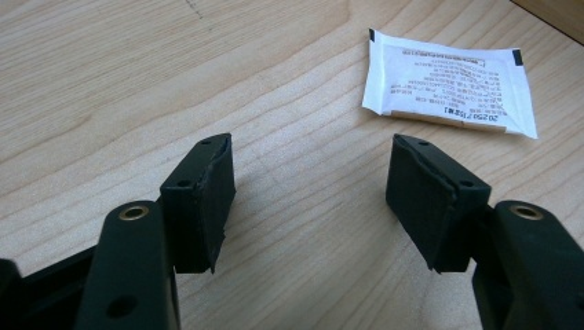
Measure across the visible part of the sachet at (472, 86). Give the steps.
True size: about 6.6 cm
Edges: (368, 72), (529, 94)
Size in the image = sqrt((529 - 368)^2 + (94 - 72)^2) = 162 px
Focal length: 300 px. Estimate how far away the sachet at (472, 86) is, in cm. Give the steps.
Distance from the camera = focal length * true size / size in the image = 300 * 6.6 / 162 = 12.2 cm
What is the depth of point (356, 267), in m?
0.094
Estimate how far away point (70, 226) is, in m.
0.098
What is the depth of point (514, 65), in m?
0.128
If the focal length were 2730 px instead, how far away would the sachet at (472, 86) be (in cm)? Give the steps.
Distance from the camera = focal length * true size / size in the image = 2730 * 6.6 / 162 = 111.2 cm
